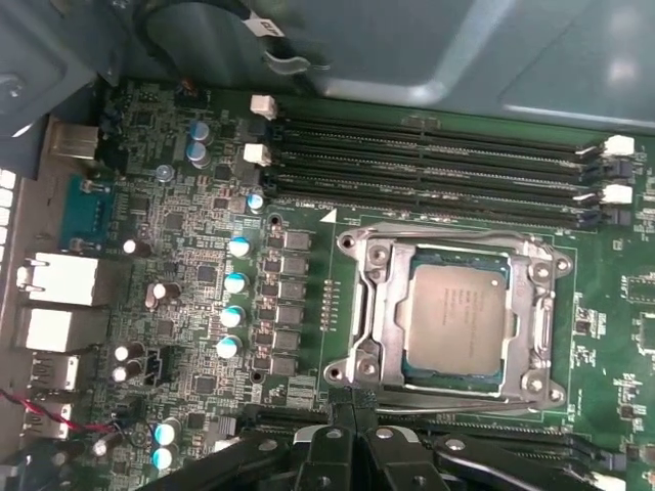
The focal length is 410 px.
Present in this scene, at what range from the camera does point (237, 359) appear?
17.3cm

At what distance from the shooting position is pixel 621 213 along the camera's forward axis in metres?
0.17

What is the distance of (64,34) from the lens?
115mm

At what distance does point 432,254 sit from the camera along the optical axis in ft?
0.58

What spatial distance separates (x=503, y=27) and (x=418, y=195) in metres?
0.07

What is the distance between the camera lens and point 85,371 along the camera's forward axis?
16.1 centimetres

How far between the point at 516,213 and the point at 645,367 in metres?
0.09

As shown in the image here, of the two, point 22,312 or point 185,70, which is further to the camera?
point 185,70

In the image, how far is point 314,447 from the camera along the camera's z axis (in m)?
0.10

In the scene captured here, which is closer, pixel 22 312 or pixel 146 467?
pixel 22 312

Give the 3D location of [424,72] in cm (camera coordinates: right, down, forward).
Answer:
(4.0, -7.4, 16.6)

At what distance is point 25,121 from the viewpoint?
126 mm

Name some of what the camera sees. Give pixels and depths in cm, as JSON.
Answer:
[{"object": "cpu", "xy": [455, 320], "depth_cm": 16.9}, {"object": "motherboard", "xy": [195, 257], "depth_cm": 17.7}]

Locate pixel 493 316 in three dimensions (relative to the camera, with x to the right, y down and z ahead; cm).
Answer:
(7.0, 2.8, 17.0)

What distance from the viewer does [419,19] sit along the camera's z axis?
0.441 feet

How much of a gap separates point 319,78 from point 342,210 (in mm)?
59

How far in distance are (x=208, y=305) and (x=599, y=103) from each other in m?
0.19
